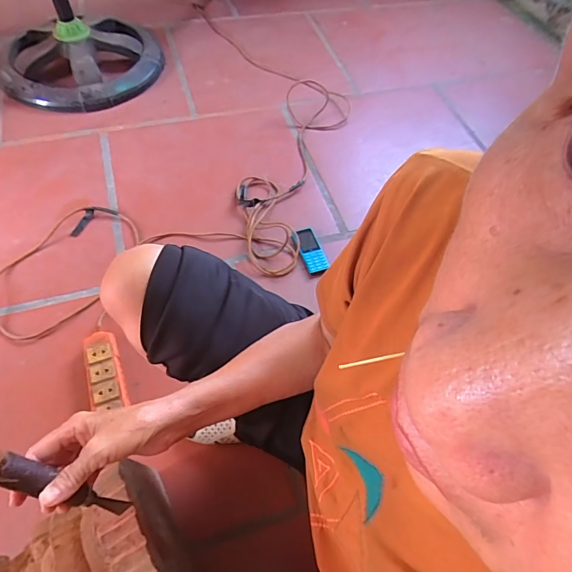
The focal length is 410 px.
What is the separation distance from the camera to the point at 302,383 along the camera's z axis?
18.56 inches

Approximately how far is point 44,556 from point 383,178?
102.9 cm

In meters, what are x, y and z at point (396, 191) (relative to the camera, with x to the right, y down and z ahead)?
(0.072, -0.062, 0.268)

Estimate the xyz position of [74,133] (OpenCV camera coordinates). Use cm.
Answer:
(-58.4, -42.1, 114.0)

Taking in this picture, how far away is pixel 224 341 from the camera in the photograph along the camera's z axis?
0.465m

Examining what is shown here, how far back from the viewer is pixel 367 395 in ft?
1.019

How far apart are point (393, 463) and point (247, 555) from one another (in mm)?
482

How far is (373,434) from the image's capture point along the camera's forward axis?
12.89 inches

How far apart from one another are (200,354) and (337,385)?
0.175 meters

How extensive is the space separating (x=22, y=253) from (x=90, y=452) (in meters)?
0.728

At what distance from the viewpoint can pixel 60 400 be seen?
753 mm

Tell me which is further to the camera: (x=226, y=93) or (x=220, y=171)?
(x=226, y=93)

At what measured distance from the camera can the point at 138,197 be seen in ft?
3.341

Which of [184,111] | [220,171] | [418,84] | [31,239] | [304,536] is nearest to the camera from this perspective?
[304,536]

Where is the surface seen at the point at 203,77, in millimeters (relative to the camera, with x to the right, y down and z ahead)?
(-262, -659, 1308)

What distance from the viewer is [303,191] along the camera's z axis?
107.2 centimetres

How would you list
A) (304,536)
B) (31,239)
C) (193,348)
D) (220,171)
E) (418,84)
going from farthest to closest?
1. (418,84)
2. (220,171)
3. (31,239)
4. (304,536)
5. (193,348)

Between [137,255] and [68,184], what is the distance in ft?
2.374

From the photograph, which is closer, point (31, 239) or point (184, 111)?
point (31, 239)

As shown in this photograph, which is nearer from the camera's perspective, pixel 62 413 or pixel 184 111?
pixel 62 413

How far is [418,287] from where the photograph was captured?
0.265 m

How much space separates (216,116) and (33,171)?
1.666ft

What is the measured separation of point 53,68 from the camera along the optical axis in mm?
1214
